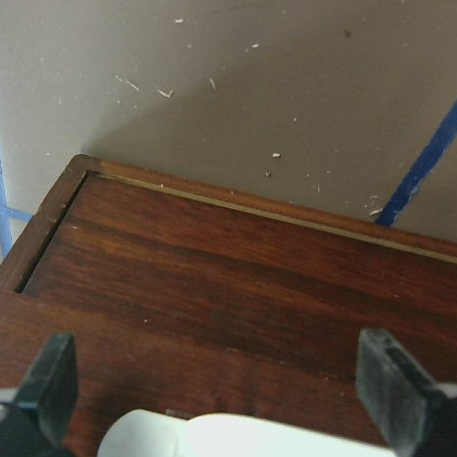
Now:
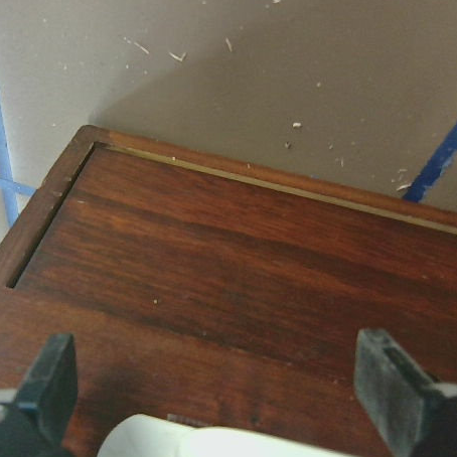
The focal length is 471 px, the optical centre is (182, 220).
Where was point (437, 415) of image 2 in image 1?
on the gripper
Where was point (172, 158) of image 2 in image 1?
[160, 185]
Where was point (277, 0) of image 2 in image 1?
[255, 45]
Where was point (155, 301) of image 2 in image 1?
[145, 320]
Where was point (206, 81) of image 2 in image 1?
[192, 115]
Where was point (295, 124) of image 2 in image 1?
[274, 154]
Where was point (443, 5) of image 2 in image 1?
[403, 51]
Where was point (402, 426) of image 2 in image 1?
on the gripper
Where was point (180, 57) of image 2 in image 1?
[168, 94]
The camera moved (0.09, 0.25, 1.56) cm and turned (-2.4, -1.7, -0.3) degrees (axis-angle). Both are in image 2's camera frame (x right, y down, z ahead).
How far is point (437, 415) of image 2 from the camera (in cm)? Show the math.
In image 1: it moves with the camera, so can't triangulate
Depth ≈ 9.5 cm
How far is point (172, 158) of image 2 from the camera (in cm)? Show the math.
In image 1: (160, 185)
Lens distortion: small
Corrected for the turn = (160, 185) rotated by (2.4, 1.7, 0.3) degrees = (174, 165)
Shift in y = 165 - 158 = 7 px, too small to triangulate
Depth ≈ 25.0 cm
